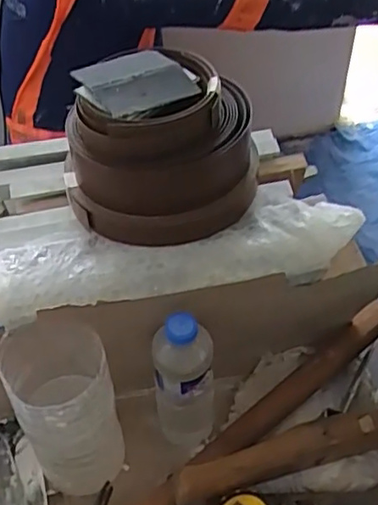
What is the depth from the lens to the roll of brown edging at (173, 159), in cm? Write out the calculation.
Edge pixels: (161, 48), (161, 246)
Real size across the line of sight ≈ 20.6 cm
Apparent size = 246 − 48 = 198 px
Focal length ≈ 610 px
Distance from the camera = focal length × real size / apparent size = 610 × 20.6 / 198 = 63.5 cm
